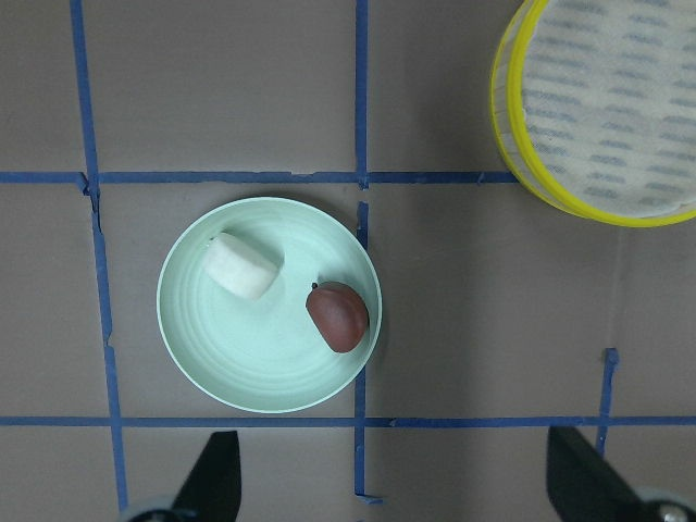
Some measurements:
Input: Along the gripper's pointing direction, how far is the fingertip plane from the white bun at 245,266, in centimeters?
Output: I'd say 27.4 cm.
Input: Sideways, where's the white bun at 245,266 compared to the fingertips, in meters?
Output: About 0.105 m to the left.
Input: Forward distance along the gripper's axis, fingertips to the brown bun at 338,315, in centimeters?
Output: Looks like 27.3 cm.
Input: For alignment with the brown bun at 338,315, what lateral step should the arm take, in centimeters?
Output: Estimate: 2.5 cm to the left.
